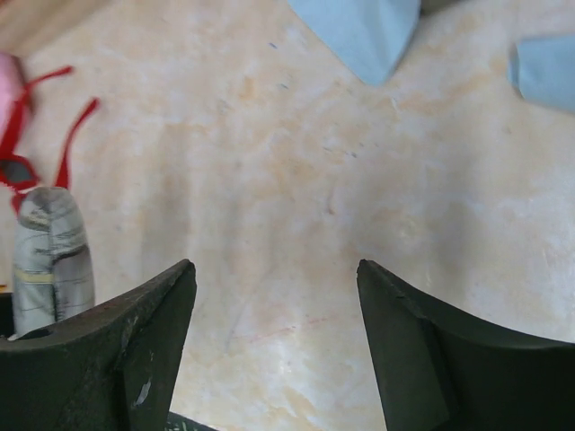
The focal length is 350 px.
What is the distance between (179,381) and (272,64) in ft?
0.913

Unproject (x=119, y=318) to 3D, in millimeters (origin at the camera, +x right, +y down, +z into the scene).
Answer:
(-40, 24, 84)

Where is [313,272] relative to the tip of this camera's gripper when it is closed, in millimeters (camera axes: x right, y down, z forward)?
(22, 17, 96)

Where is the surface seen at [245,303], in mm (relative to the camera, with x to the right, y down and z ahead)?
(-32, 67, 274)

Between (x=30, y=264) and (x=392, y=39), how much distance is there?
234 millimetres

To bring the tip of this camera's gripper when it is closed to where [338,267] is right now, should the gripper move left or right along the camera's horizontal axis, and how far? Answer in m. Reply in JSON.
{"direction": "right", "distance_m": 0.038}

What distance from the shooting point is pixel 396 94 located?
0.217m

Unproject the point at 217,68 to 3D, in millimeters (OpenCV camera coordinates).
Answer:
(-58, -125, 291)

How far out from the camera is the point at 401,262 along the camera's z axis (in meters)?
0.215

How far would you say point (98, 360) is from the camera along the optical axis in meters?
0.069

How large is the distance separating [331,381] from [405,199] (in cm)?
13.0

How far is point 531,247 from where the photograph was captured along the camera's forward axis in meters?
0.181

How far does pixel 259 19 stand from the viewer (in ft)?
0.887

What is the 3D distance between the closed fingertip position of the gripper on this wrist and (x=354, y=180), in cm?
10.4

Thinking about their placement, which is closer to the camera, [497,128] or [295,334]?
[497,128]

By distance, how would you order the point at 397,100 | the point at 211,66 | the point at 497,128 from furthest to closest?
the point at 211,66 → the point at 397,100 → the point at 497,128

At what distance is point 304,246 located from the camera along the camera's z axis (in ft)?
0.815

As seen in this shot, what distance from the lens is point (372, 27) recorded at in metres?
0.217

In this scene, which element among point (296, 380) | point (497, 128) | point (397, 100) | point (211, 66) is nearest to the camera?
point (497, 128)

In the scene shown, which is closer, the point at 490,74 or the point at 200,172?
the point at 490,74

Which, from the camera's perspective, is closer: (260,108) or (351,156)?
(351,156)

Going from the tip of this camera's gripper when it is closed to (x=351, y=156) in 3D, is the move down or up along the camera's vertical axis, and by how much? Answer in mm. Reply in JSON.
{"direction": "up", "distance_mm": 61}

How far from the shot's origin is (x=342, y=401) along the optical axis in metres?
0.233

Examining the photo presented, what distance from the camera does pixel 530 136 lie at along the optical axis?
0.595 feet

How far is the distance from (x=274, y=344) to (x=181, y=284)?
15.4 cm

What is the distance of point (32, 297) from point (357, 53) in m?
0.234

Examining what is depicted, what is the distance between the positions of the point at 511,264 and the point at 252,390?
0.201 metres
